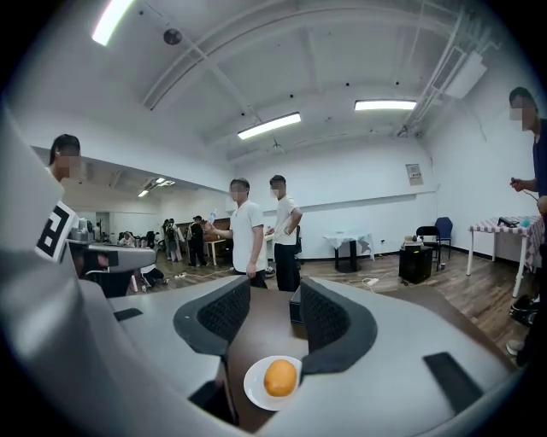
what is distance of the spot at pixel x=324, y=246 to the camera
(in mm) Around 3346 mm.
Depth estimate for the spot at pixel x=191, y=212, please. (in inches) Around 203.4 in.
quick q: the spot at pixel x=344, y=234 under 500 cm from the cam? Yes.
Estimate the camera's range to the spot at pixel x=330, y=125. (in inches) Around 109.9 in.
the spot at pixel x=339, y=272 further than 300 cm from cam No.
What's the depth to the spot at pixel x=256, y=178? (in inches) Around 160.0 in.
